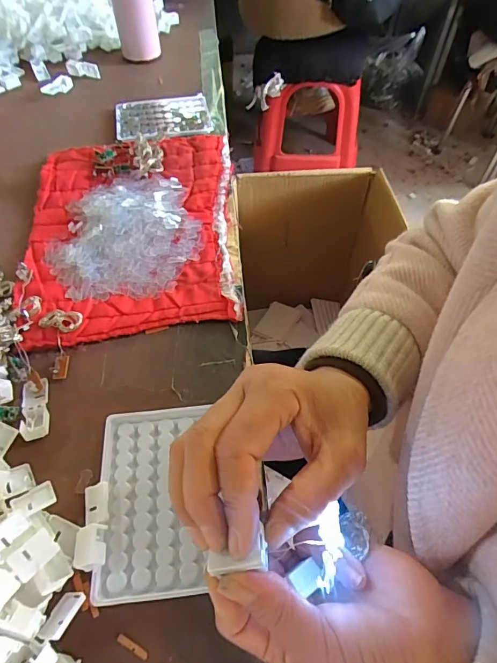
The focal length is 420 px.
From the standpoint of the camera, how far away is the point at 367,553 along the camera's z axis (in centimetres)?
22.3

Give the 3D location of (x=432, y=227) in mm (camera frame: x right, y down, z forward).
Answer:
(154, -87, 349)

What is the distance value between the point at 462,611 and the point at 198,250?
362 millimetres

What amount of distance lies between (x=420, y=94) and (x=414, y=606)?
7.095ft

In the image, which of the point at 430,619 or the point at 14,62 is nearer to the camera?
the point at 430,619

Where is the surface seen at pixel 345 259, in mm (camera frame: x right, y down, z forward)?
(253, -187, 1089)

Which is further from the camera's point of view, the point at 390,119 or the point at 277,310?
the point at 390,119

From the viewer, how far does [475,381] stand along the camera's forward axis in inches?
7.62

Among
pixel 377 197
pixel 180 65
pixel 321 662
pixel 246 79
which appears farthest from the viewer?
pixel 246 79

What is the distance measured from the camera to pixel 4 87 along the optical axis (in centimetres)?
66.4

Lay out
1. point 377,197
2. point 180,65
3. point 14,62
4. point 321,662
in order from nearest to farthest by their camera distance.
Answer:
point 321,662, point 14,62, point 180,65, point 377,197

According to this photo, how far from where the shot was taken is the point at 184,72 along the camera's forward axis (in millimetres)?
783

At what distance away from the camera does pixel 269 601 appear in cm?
18.4

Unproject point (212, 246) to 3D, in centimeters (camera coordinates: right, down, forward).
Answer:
(-3.8, -9.0, 44.4)

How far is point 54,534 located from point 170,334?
181mm

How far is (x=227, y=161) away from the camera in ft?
1.74

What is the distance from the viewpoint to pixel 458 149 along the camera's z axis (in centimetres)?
176.2

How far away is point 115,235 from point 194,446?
1.019 ft

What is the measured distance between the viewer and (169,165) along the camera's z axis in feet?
1.73

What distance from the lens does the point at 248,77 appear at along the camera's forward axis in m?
2.13

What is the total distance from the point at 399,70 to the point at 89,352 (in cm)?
211.9

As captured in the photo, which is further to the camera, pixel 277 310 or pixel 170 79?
pixel 277 310

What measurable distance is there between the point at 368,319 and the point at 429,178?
164.7 centimetres
